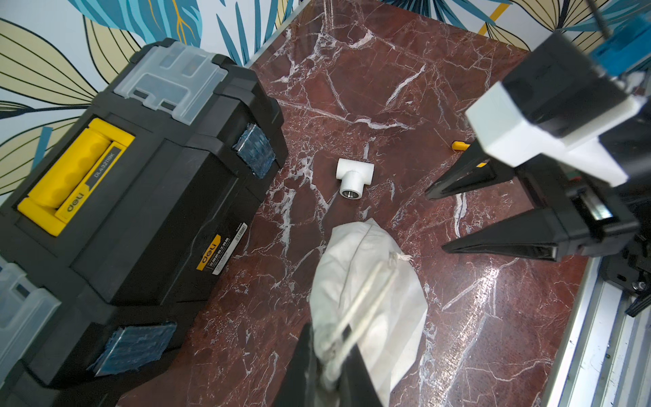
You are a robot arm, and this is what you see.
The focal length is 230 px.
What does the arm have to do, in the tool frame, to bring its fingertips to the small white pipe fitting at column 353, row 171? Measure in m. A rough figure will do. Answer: right by 0.05, down by 0.04 and forward by 0.30
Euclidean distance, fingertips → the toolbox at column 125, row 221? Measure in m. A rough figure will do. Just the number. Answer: 0.24
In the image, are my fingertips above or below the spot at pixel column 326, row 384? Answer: above
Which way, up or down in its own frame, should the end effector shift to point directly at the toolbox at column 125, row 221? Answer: down
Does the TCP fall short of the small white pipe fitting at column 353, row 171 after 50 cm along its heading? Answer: no
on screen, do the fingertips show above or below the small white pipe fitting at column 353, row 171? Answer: below
